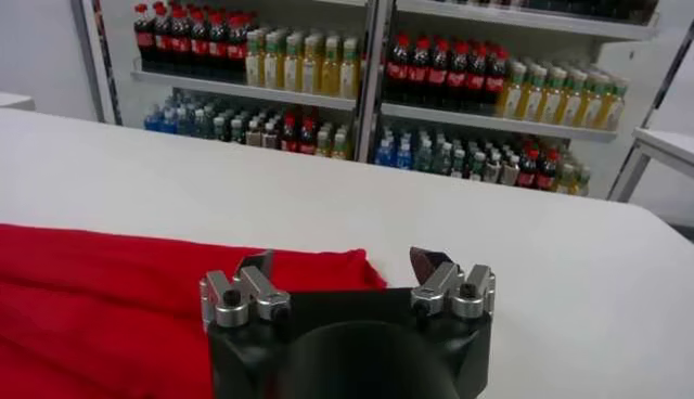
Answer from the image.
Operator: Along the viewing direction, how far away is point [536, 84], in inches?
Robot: Approximately 51.6 inches.
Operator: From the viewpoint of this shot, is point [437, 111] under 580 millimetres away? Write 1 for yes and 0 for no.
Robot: 0
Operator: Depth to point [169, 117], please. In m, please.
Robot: 1.485 metres from the camera.
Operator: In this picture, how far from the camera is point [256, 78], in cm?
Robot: Approximately 139.1 centimetres.
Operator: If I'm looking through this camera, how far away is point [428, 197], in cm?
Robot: 54.3 centimetres from the camera.
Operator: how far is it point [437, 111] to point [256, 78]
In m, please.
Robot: The distance is about 0.706 metres.
